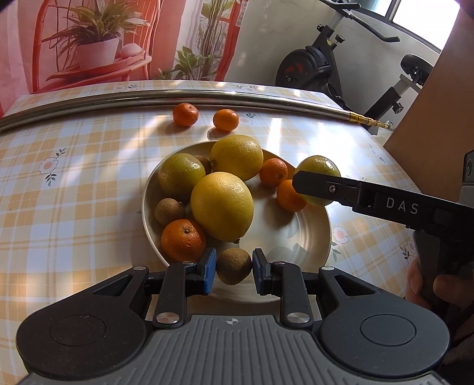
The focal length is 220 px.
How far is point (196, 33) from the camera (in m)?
0.684
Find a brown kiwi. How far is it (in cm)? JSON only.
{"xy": [169, 211], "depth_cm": 18.6}
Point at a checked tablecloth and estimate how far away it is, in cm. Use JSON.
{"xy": [74, 184], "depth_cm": 20.8}
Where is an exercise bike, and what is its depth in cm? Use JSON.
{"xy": [323, 68], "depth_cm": 99.0}
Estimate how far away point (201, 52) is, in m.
0.782
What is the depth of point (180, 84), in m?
0.425
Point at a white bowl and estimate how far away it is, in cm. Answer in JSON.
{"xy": [308, 237], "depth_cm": 23.6}
